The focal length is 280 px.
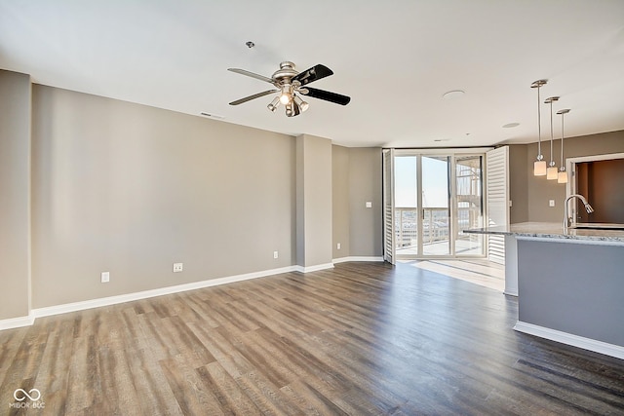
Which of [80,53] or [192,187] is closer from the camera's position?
[80,53]

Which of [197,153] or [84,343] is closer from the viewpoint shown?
[84,343]

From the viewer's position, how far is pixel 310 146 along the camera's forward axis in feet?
17.3

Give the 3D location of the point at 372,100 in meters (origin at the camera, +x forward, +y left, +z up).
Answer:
(3.50, -0.76, 1.34)

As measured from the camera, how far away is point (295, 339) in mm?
2578

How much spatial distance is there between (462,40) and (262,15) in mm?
1556

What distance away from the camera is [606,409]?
1653 millimetres

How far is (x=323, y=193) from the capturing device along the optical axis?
5.45 metres

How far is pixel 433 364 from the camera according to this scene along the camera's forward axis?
214cm

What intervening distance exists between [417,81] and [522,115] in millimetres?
2231

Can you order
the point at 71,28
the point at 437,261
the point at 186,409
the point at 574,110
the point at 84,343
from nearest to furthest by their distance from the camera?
the point at 186,409 → the point at 71,28 → the point at 84,343 → the point at 574,110 → the point at 437,261

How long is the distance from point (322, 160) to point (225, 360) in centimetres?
396

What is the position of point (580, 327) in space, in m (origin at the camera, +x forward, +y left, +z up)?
(2.43, -2.32, -1.04)

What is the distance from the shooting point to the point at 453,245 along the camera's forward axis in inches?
247

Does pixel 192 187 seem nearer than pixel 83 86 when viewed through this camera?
No

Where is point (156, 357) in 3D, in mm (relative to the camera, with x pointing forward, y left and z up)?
(2283, 1266, -1214)

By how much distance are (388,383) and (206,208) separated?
341 cm

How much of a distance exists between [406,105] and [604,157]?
164 inches

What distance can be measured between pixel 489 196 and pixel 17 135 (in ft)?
24.5

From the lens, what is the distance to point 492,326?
2.83 m

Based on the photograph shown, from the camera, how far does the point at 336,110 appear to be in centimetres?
387

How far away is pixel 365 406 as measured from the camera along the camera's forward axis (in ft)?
5.57

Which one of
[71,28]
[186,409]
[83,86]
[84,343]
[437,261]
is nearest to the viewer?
[186,409]
